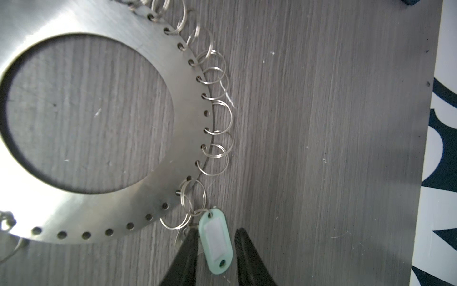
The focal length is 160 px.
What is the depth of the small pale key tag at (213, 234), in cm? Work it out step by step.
Physical size ≈ 4.6 cm
Edge pixels: (208, 212), (223, 272)
Apparent size = √((223 - 208)² + (272 - 212)²) = 62 px
Distance from the camera = focal length × physical size / apparent size = 160 × 4.6 / 62 = 11.9 cm
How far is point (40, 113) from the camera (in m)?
0.087
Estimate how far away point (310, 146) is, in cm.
15.8
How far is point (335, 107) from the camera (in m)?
0.169
